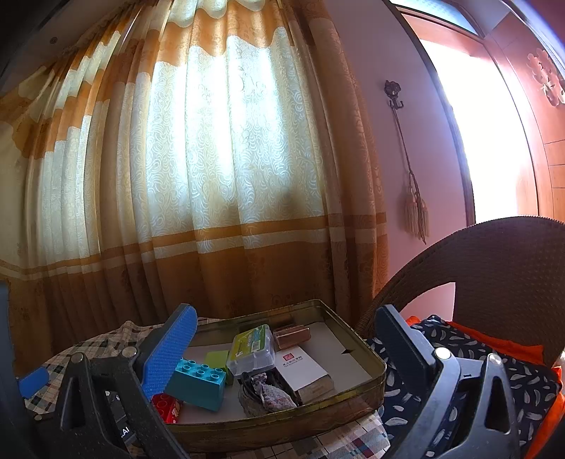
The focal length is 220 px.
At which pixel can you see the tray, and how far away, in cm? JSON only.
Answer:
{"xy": [370, 356], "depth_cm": 19.0}

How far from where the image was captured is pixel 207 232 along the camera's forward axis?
55.6cm

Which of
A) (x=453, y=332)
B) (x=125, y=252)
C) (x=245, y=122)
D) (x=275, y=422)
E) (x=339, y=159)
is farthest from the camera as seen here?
(x=125, y=252)

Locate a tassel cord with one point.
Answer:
[415,208]

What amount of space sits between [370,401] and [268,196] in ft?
1.732

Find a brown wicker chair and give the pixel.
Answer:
[494,268]

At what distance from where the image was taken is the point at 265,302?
571 mm

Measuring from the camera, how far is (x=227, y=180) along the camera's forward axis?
1.905 ft

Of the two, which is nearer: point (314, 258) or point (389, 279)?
point (314, 258)

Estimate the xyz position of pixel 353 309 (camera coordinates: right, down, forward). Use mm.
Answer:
(175, 166, 517)

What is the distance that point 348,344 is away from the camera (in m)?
0.247

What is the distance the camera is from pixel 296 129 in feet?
1.675

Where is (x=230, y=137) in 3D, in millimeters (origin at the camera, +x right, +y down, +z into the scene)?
(-156, -304, 553)

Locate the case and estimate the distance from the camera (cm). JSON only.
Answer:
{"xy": [253, 350], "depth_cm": 21.7}

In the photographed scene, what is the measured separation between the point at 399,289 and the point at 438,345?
0.178 metres

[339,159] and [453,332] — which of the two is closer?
[453,332]

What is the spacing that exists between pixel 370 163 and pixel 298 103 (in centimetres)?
24.6

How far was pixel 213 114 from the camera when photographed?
0.537 meters

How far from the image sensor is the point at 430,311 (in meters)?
0.572

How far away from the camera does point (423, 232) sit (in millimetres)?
604

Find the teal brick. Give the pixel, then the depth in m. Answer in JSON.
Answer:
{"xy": [196, 383], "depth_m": 0.174}

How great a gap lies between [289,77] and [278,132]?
0.581ft
